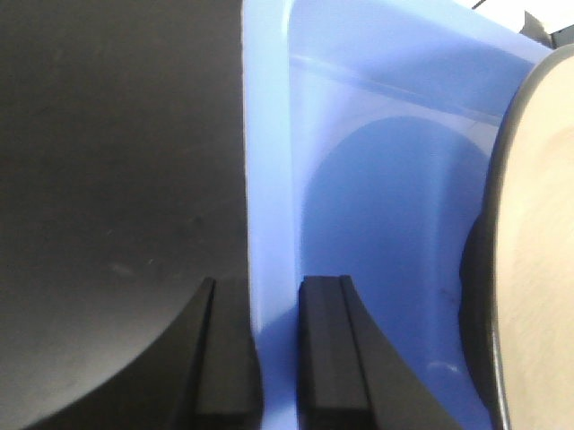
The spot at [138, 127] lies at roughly 374mm from the camera.
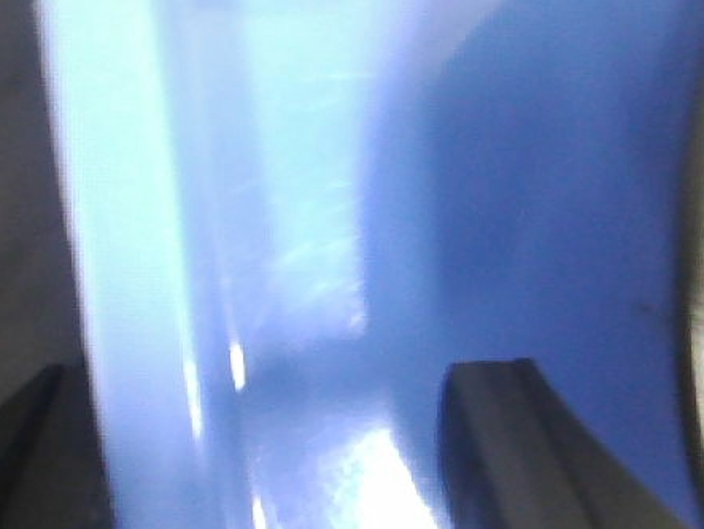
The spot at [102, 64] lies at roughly 104mm from the camera.
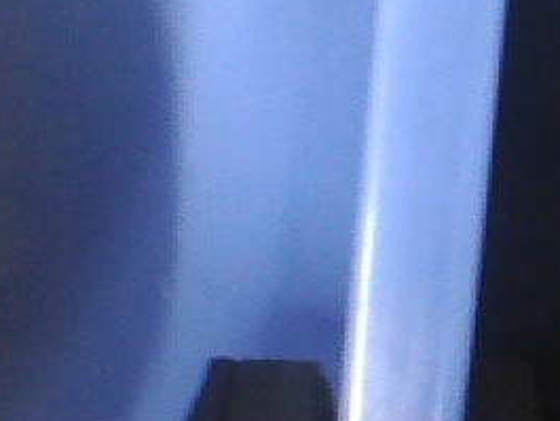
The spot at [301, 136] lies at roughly 144mm from the camera.
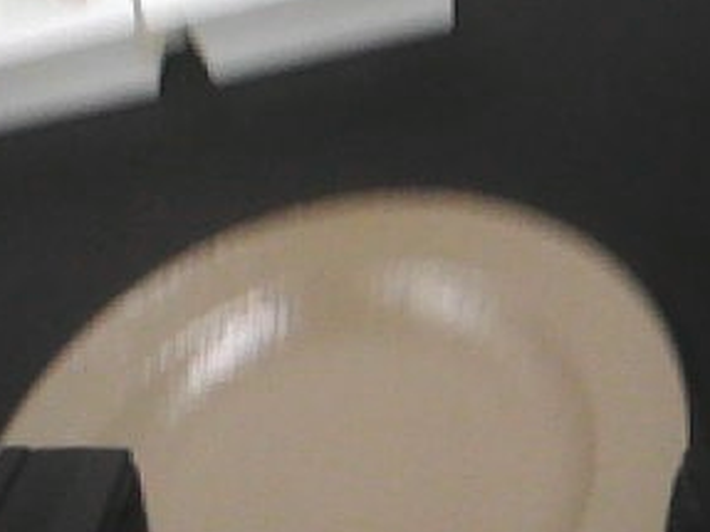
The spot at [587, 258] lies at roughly 407mm from the camera.
